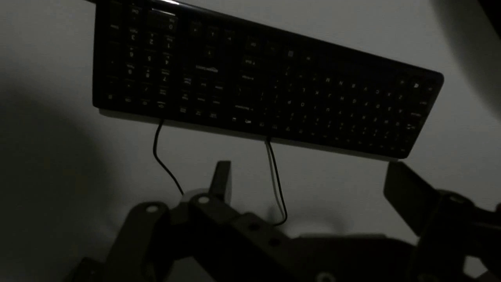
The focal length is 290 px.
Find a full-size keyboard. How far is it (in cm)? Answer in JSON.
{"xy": [262, 80], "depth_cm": 36.0}
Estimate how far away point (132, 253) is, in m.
0.09
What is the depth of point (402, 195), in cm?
14.2
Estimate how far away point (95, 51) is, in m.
0.32
